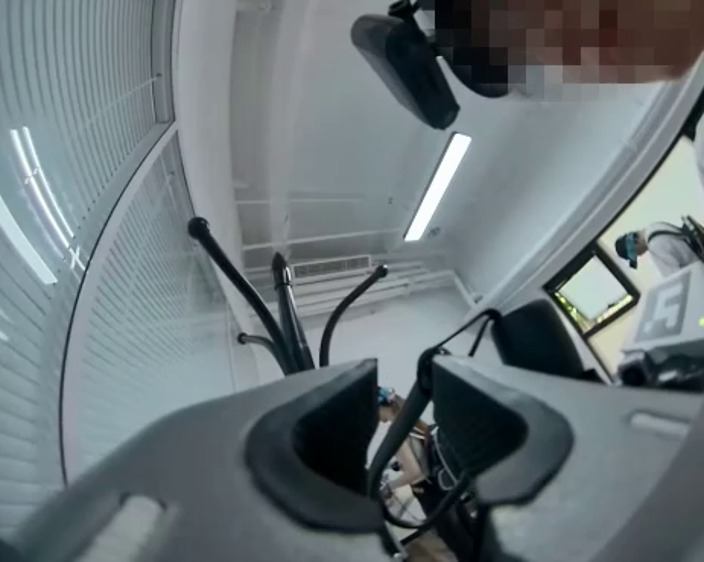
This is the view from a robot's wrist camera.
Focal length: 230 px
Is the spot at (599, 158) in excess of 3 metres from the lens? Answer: no
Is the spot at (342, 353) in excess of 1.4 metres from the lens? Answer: yes
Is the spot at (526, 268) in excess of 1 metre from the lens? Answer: yes
